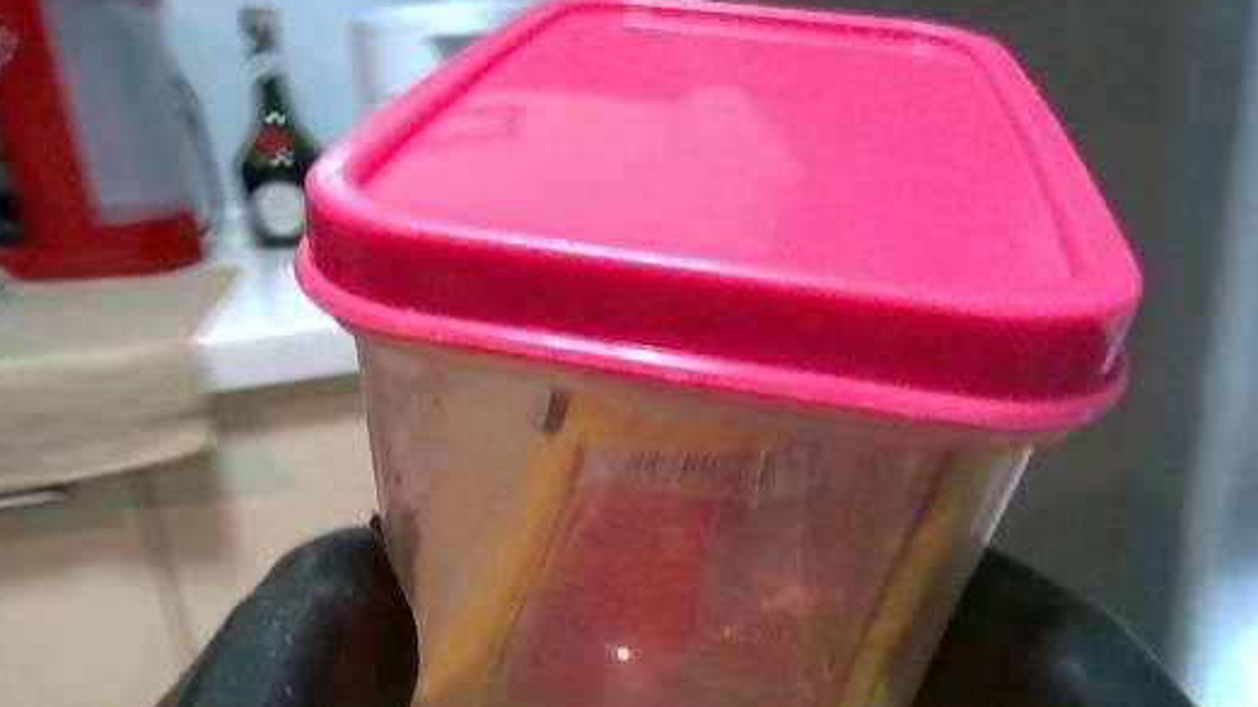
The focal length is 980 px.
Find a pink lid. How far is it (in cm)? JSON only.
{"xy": [711, 377], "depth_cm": 6.6}
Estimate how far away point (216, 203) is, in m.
1.074
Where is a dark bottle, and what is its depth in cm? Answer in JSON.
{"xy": [278, 131], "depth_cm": 99.8}
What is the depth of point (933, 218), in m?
0.076
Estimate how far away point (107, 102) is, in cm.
88.6
